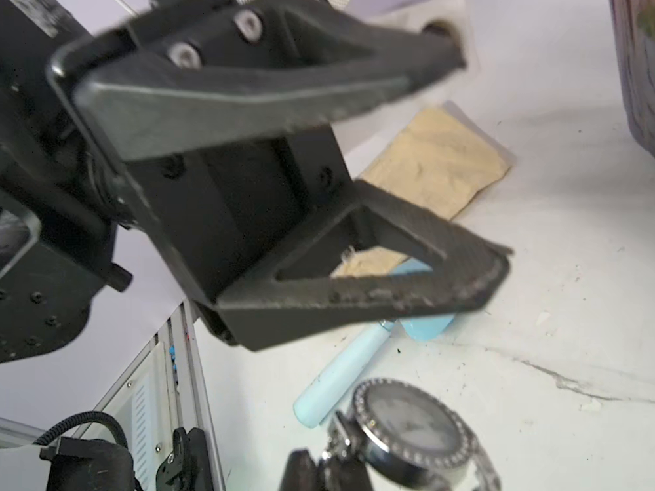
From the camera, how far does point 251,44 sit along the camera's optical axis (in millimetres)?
115

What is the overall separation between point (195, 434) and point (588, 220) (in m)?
0.405

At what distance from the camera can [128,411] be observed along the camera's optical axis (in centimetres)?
60.4

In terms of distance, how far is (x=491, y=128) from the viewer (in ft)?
1.306

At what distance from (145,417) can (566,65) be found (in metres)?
0.584

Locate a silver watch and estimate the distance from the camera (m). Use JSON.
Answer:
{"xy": [412, 436], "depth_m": 0.089}

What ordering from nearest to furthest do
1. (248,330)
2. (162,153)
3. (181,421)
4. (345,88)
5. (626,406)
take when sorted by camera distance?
(345,88) < (162,153) < (248,330) < (626,406) < (181,421)

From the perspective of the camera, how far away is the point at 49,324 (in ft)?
0.656

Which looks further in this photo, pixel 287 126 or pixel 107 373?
pixel 107 373

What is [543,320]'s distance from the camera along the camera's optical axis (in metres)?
0.289

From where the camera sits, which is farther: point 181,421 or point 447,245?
point 181,421

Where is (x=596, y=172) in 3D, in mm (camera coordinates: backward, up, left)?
(-310, 48, -188)

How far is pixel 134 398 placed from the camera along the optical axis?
60.6cm

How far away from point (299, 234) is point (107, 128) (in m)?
0.065

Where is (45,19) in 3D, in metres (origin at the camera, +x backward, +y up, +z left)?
(-0.160, 0.079, 0.106)

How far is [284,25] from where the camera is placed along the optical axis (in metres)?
0.118

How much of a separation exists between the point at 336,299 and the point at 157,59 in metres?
0.068

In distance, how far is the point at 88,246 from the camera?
0.200 meters
